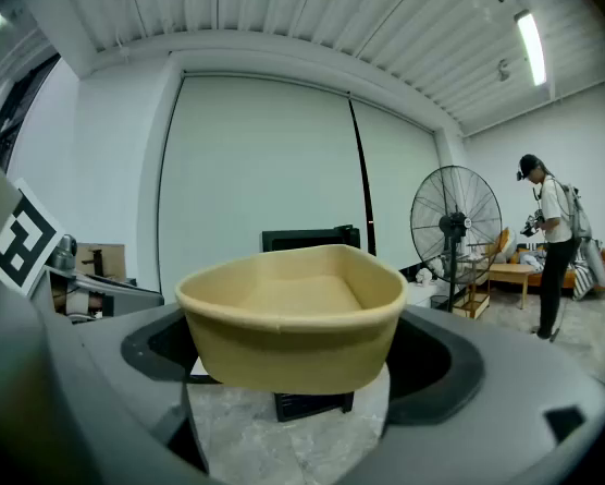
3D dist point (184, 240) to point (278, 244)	79.3 cm
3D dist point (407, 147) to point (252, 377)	244.9 cm
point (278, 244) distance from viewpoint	66.5 cm
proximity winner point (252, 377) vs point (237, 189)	Point (252, 377)
